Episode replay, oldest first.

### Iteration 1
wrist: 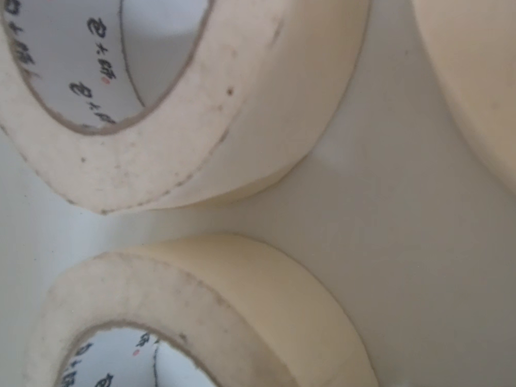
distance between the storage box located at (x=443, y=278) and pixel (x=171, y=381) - 11 cm.
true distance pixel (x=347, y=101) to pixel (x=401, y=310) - 6 cm.

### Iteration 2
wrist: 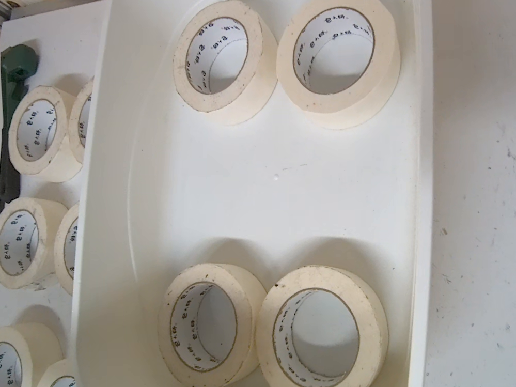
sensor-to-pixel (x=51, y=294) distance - 52 cm.
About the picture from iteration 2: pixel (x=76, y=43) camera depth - 60 cm.
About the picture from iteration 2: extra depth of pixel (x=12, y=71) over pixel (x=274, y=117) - 24 cm.
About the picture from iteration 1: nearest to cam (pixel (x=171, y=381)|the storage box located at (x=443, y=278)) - The storage box located at (x=443, y=278).
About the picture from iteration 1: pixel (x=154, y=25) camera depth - 13 cm.
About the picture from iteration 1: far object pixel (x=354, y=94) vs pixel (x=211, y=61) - Pixel (x=354, y=94).
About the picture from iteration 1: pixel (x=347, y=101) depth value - 10 cm.
